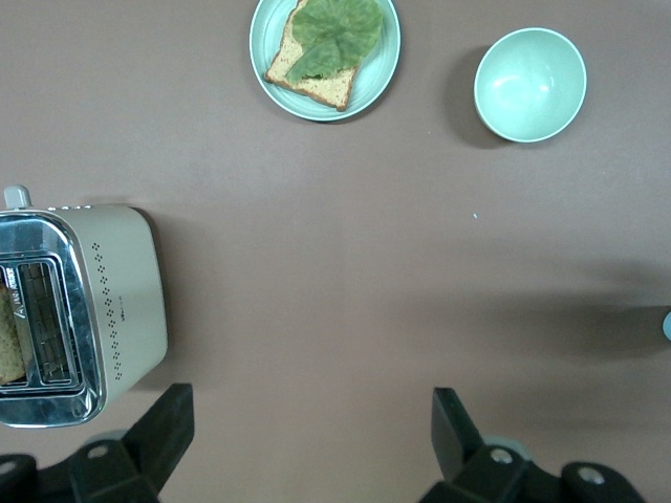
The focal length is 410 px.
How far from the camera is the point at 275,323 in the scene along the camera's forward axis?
618 millimetres

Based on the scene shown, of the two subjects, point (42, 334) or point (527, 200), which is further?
point (527, 200)

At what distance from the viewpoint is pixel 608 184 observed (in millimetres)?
560

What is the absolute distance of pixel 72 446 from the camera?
2.202 ft

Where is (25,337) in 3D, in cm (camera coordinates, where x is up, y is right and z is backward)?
(-9.4, -36.1, -46.4)

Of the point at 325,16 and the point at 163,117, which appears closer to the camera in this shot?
the point at 325,16

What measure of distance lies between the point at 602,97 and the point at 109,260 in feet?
2.21

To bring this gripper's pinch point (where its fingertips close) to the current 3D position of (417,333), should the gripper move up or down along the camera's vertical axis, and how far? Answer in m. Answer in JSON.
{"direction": "down", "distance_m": 0.054}

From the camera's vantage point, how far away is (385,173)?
0.58m

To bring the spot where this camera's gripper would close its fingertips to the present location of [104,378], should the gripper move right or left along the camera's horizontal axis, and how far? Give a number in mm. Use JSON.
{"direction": "left", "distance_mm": 264}

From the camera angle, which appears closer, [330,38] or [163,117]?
[330,38]

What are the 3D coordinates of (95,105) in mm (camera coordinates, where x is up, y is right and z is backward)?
(218, -352, -583)

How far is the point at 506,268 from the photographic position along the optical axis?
1.921ft

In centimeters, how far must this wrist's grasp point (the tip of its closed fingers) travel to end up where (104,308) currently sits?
40.9

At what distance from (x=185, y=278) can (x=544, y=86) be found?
57.3 centimetres

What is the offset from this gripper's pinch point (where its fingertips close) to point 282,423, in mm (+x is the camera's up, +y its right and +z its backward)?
(-204, -79, -478)

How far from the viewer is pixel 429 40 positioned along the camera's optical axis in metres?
0.55

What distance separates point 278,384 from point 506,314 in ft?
1.19

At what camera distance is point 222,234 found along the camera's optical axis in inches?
23.69

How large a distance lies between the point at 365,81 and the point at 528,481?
54.2 cm

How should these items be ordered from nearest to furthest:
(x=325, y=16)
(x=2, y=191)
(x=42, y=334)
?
(x=42, y=334), (x=325, y=16), (x=2, y=191)

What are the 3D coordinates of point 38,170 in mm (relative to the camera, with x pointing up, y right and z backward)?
(128, -449, -602)

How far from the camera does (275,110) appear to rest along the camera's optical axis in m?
0.57

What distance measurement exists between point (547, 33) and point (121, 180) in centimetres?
60.9

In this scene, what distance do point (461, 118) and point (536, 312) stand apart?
300mm

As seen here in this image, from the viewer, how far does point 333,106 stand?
548 millimetres

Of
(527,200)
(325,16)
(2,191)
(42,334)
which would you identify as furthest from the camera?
(2,191)
